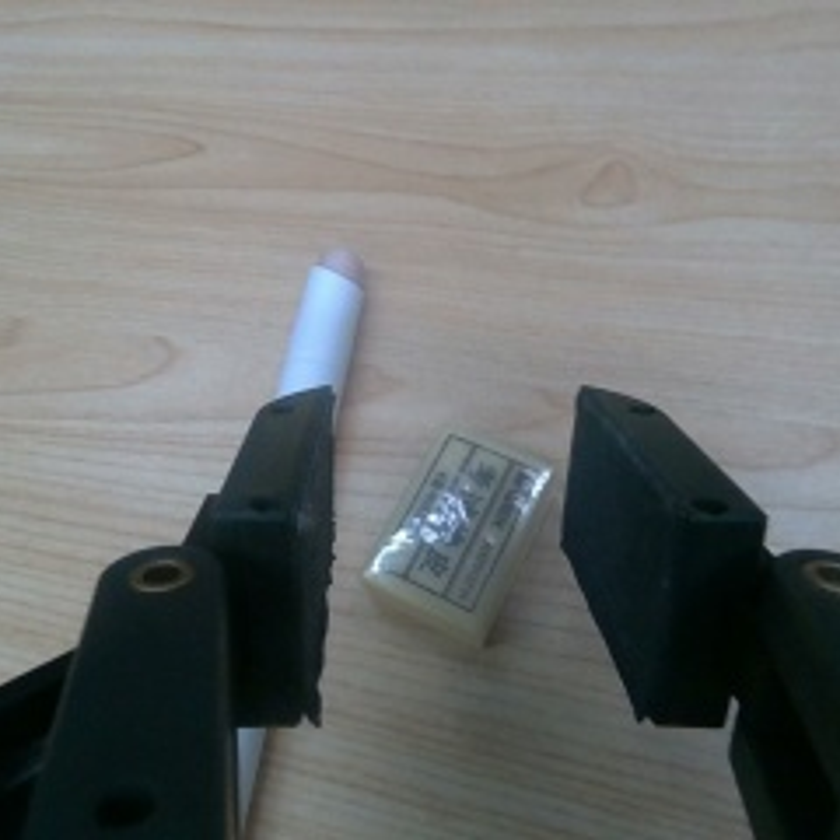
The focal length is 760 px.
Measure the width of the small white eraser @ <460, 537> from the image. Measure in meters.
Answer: 0.021 m.
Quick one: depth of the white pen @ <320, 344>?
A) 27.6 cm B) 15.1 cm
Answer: B
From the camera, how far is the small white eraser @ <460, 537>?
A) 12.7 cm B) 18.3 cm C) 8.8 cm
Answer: A
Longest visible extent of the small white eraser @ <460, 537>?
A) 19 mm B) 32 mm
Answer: B
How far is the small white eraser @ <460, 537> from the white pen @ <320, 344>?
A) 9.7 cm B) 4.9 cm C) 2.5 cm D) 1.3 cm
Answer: B
